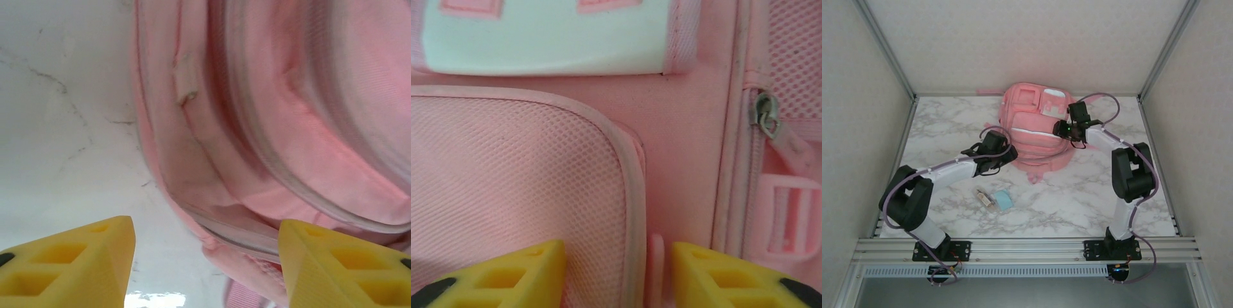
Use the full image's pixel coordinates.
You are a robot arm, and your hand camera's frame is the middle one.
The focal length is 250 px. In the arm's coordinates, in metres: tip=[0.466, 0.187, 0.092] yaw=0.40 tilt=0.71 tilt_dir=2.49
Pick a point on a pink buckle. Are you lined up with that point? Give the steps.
Pink buckle: at (790, 218)
Spot straight below the gripper: (617, 252)
Error right in the picture ≈ 0.059 m
Error up in the picture ≈ 0.012 m
Picture right, in the arm's axes = (cos(yaw), sin(yaw)) = (cos(0.40), sin(0.40)) = (0.921, 0.389)
Picture up, in the arm's axes = (-sin(yaw), cos(yaw)) = (-0.389, 0.921)
Move = error right × picture right + error up × picture up = 0.059 × (0.921, 0.389) + 0.012 × (-0.389, 0.921) = (0.050, 0.034) m
Target = tip + move = (0.466, 0.187) + (0.050, 0.034) = (0.516, 0.221) m
Distance to move = √(0.050² + 0.034²) = 0.060 m
Lined up (within 0.02 m)? 0.060 ≥ 0.02, so no
